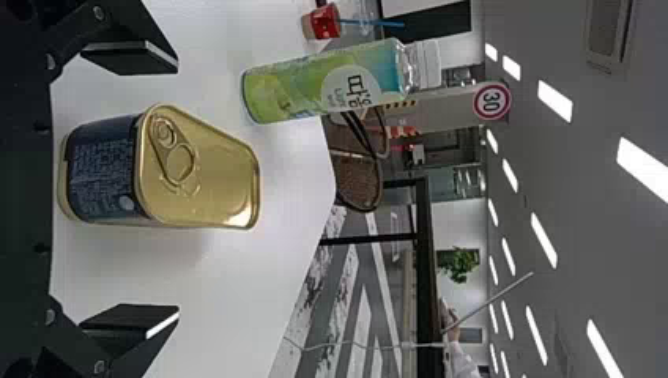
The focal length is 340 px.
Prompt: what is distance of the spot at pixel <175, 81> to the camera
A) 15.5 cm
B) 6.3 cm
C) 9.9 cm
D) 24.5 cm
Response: D

